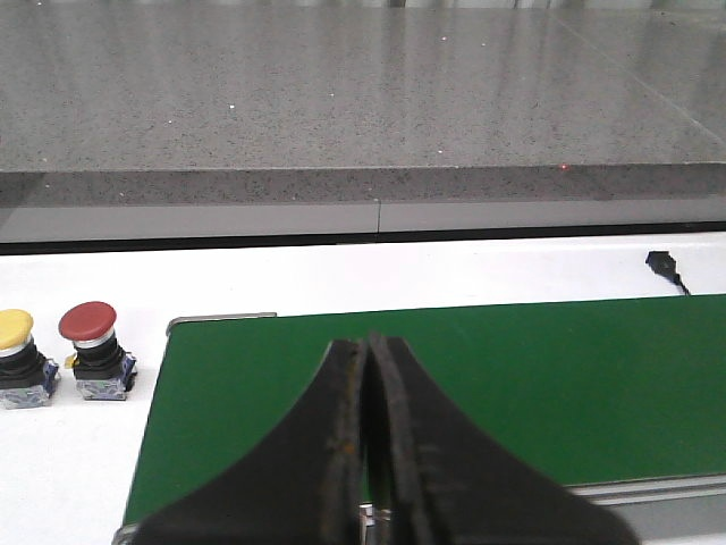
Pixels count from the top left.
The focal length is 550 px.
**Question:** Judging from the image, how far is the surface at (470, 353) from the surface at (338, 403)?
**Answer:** Around 32.0 centimeters

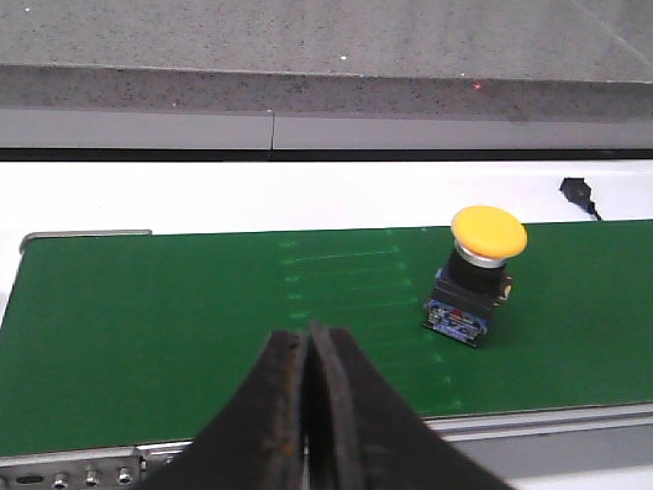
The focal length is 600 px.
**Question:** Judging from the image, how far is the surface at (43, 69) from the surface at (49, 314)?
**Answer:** Around 24.8 centimeters

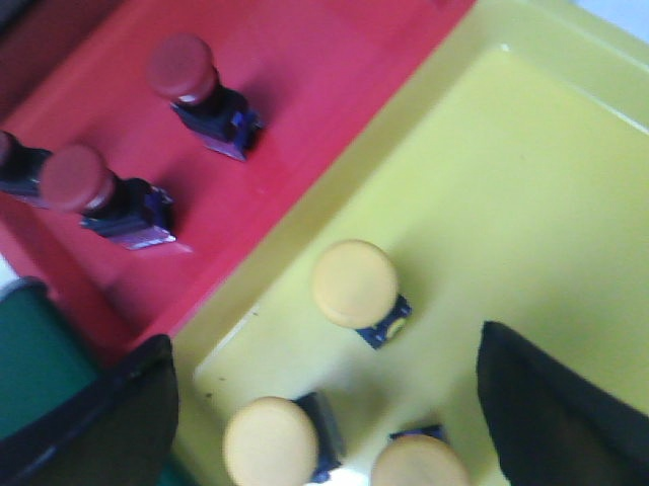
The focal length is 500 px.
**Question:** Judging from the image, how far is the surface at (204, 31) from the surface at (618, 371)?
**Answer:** Around 34.0 centimeters

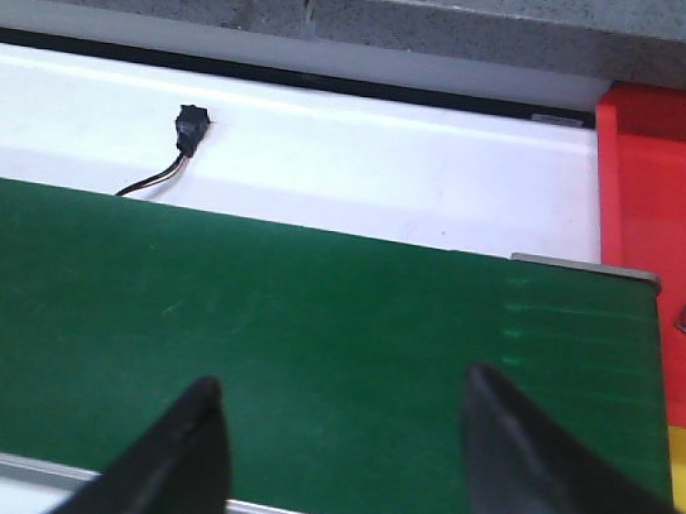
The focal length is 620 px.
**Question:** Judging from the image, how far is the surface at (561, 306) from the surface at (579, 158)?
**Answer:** Around 18.4 centimeters

